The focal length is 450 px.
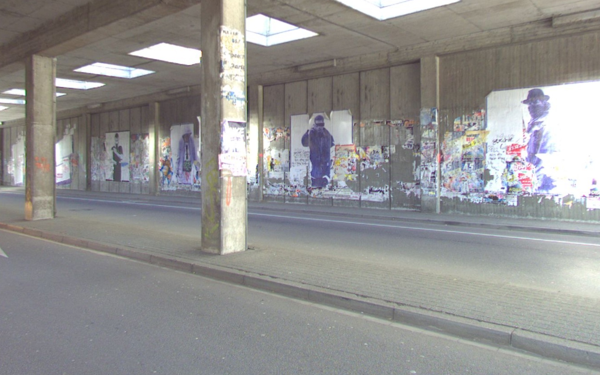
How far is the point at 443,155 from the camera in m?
13.0

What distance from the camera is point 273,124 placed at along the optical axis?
16.8 m

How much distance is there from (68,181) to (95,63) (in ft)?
53.6

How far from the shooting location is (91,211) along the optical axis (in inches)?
611

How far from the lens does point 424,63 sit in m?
13.0

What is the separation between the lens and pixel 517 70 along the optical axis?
11.8m

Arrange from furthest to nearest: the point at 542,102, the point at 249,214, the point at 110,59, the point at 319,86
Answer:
1. the point at 319,86
2. the point at 110,59
3. the point at 542,102
4. the point at 249,214

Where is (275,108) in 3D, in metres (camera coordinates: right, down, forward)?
(-0.92, -2.96, 16.99)

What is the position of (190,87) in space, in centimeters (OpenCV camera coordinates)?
(-493, -437, 1976)

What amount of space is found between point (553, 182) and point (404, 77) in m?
4.96

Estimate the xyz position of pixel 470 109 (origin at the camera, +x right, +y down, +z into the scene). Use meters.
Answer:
(4.73, -2.11, 12.49)

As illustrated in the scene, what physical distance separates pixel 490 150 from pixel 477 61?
2.38 meters

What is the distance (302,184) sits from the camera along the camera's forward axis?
644 inches

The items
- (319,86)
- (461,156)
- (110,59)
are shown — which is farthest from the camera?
(319,86)

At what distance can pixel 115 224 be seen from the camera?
1128cm

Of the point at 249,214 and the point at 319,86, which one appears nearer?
the point at 249,214

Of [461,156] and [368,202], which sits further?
[368,202]

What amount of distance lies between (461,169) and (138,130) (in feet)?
54.8

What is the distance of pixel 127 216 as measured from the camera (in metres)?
13.6

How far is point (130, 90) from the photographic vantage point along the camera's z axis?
19979mm

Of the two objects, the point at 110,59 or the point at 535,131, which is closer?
the point at 535,131

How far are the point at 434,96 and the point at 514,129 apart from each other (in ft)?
7.57

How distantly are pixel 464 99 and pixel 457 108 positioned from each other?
0.31m
